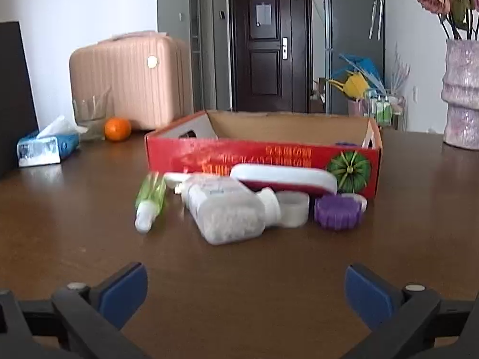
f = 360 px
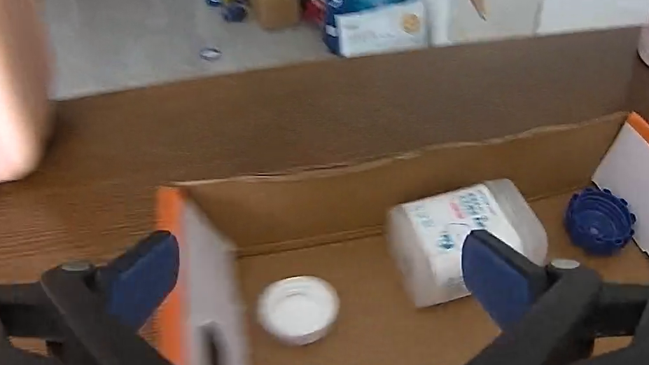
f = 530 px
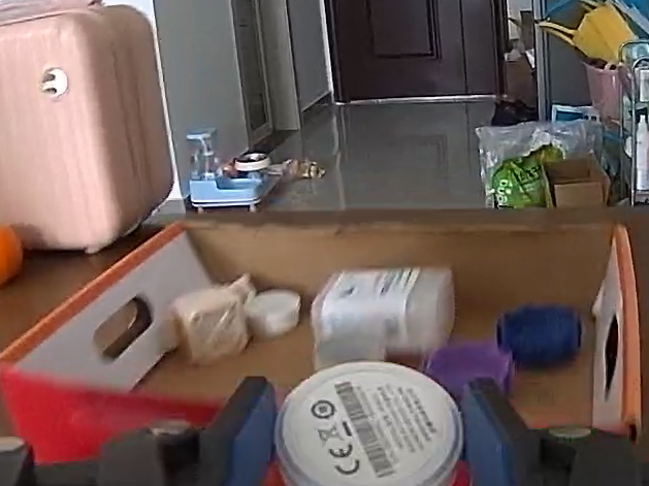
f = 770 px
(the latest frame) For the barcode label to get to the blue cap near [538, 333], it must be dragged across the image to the right.
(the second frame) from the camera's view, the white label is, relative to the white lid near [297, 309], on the right.
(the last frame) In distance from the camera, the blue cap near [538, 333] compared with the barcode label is farther.
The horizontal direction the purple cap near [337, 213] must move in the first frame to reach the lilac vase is right.
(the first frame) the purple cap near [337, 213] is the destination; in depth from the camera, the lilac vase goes closer
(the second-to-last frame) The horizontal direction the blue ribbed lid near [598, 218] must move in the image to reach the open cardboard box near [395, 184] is left.
